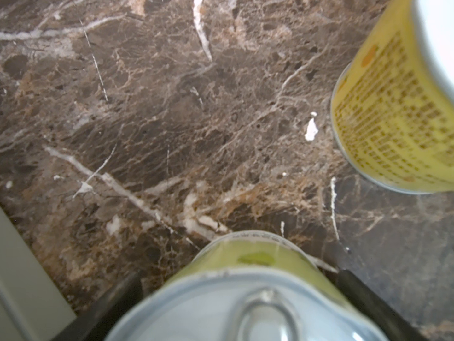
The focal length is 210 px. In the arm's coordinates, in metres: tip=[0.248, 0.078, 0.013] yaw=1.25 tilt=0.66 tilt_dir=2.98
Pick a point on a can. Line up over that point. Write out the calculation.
Can: at (437, 97)
Spot straight below the gripper: (237, 277)
Gap right in the picture ≈ 0.056 m
Gap up in the picture ≈ 0.057 m
Picture right, in the arm's axes = (cos(yaw), sin(yaw)) = (cos(1.25), sin(1.25)) = (0.315, 0.949)
Picture up, in the arm's axes = (-sin(yaw), cos(yaw)) = (-0.949, 0.315)
Move = gap right × picture right + gap up × picture up = 0.056 × (0.315, 0.949) + 0.057 × (-0.949, 0.315) = (-0.036, 0.071) m
Target = tip + move = (0.248, 0.078) + (-0.036, 0.071) = (0.212, 0.149) m
Distance to move = √((-0.036)² + 0.071²) = 0.080 m
Lined up to begin with (within 0.02 m)? 0.080 ≥ 0.02, so no
